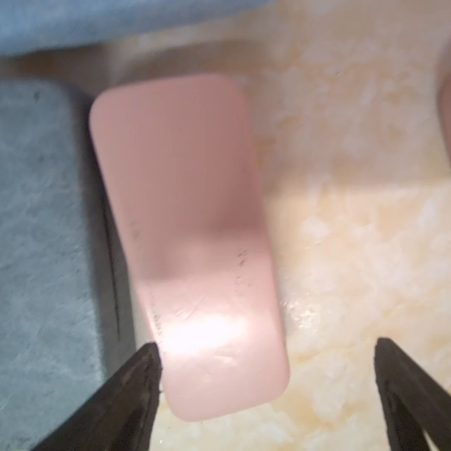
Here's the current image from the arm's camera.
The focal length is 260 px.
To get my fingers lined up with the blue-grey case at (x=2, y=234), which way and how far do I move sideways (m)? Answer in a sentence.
To line the gripper up with the blue-grey case at (x=2, y=234), it needs to move 0.11 metres to the left.
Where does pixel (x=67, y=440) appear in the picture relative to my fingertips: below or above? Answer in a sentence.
Pixel (x=67, y=440) appears below the fingertips in the picture.
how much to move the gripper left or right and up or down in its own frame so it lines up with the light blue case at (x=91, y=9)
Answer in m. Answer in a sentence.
The sideways and vertical offset from the gripper's axis to the light blue case at (x=91, y=9) is 0.07 metres to the left and 0.11 metres up.
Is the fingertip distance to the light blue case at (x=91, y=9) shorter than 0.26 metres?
Yep.
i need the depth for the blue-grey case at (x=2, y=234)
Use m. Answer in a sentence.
The blue-grey case at (x=2, y=234) appears at a camera distance of 0.11 metres.
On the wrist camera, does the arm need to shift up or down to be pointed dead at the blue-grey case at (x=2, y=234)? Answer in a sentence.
To face the blue-grey case at (x=2, y=234) head-on, the arm should shift in its camera frame up.
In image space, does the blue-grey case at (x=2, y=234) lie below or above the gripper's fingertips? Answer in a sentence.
The blue-grey case at (x=2, y=234) appears above the gripper's fingertips in the image.
